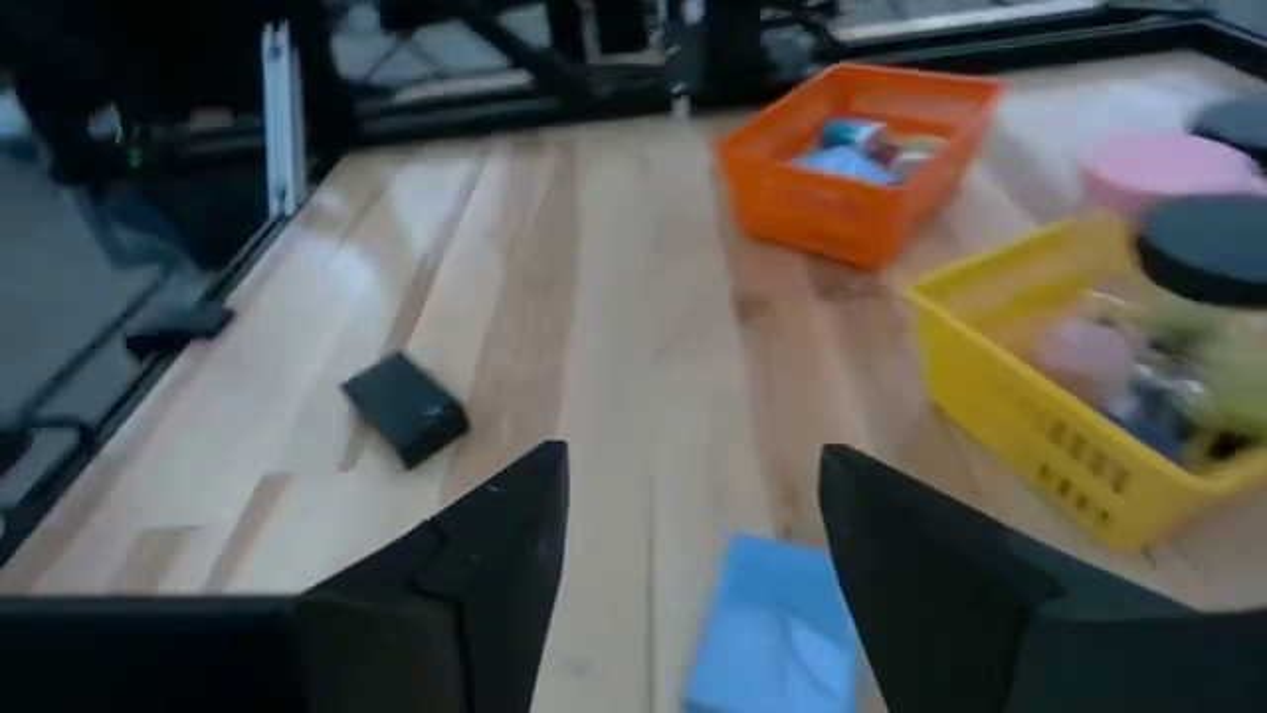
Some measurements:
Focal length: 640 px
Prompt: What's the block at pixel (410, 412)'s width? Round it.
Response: 3cm

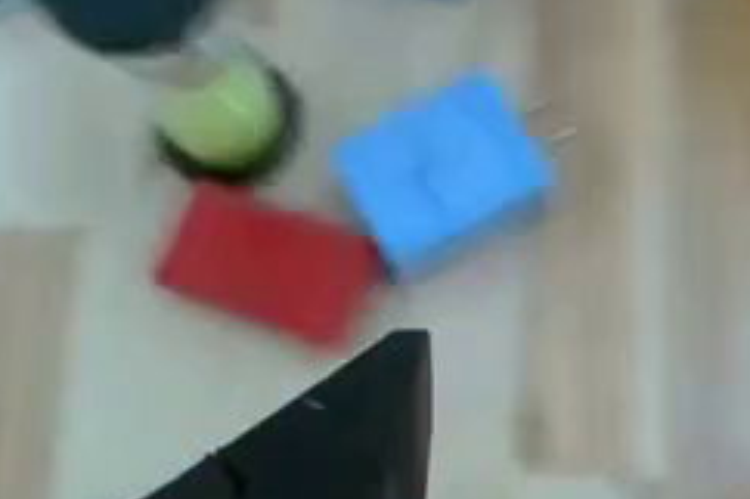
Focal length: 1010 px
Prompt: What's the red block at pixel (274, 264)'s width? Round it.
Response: 3cm

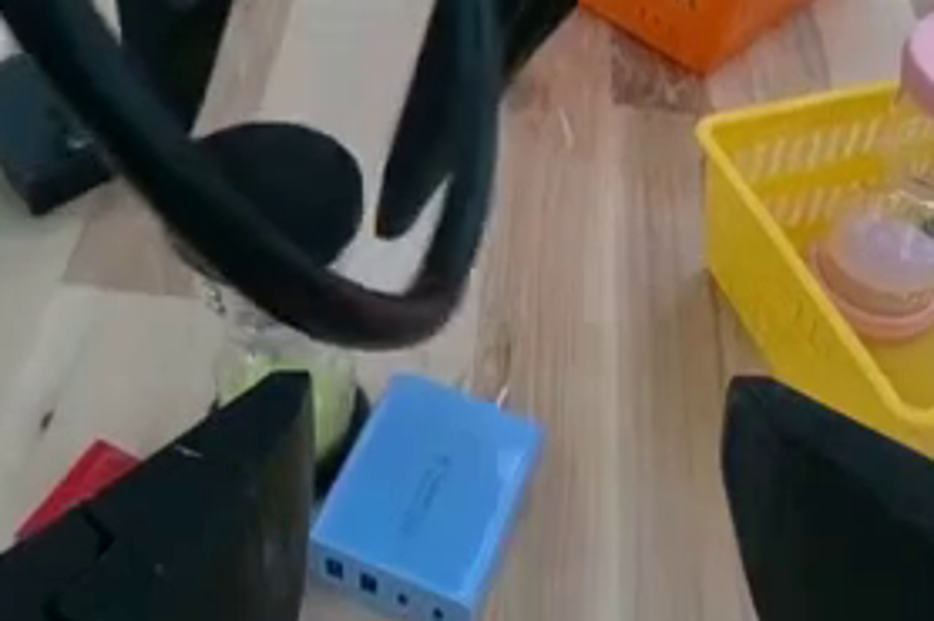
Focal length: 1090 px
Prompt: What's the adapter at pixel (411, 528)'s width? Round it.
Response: 4cm

